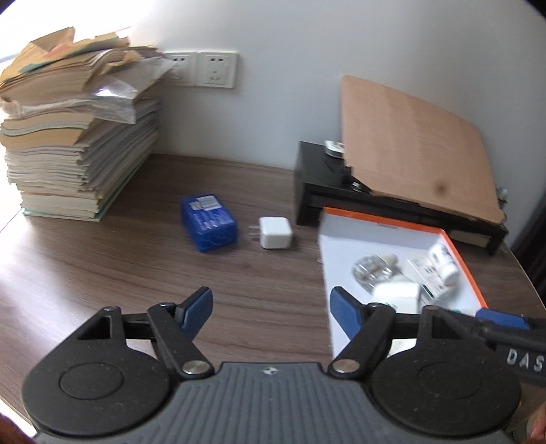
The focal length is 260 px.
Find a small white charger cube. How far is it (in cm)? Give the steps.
Pixel: (275, 232)
Edges: (275, 216), (276, 248)
Size in pixels = sqrt((276 - 275)**2 + (248 - 216)**2) = 32 px
True size ~ 4.5 cm
Distance from the camera = focal length * true size / size in pixels = 260 * 4.5 / 32 = 36.6 cm
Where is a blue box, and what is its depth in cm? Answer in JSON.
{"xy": [211, 225], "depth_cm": 32.1}
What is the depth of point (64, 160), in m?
0.257
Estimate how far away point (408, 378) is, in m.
0.050
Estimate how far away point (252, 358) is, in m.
0.227
